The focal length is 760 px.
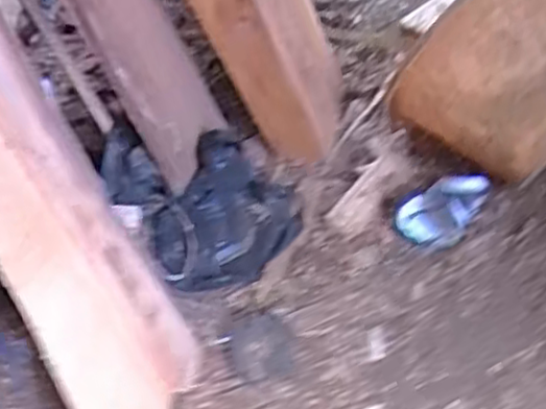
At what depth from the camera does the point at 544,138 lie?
745 millimetres

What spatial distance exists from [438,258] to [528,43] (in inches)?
9.03

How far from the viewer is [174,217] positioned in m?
0.817

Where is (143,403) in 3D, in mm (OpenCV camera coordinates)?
(-108, 166, 636)

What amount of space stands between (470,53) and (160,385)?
1.378 ft

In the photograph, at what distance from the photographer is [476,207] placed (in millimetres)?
803

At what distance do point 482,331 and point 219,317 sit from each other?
0.254 metres

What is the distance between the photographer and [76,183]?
1.941 feet

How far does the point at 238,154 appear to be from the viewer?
31.93 inches

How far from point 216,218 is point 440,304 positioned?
245mm

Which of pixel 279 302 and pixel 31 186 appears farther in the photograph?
pixel 279 302

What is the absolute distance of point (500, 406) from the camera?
0.681 m

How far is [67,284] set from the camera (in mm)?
564

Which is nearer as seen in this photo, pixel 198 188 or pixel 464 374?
pixel 464 374

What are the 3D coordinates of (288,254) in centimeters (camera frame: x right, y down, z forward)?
(1.6, 5.1, 79.3)

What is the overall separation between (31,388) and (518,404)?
0.437 metres

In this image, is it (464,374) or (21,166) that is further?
(464,374)

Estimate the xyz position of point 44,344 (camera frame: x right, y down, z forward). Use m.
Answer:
(-0.162, 0.099, 0.539)

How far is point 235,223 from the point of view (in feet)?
2.646

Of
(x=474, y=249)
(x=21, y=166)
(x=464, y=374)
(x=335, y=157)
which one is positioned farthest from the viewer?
(x=335, y=157)

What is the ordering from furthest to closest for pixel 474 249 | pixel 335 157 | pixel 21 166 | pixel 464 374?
1. pixel 335 157
2. pixel 474 249
3. pixel 464 374
4. pixel 21 166

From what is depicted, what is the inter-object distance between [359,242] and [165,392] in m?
0.265

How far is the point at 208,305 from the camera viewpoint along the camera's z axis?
75.4cm
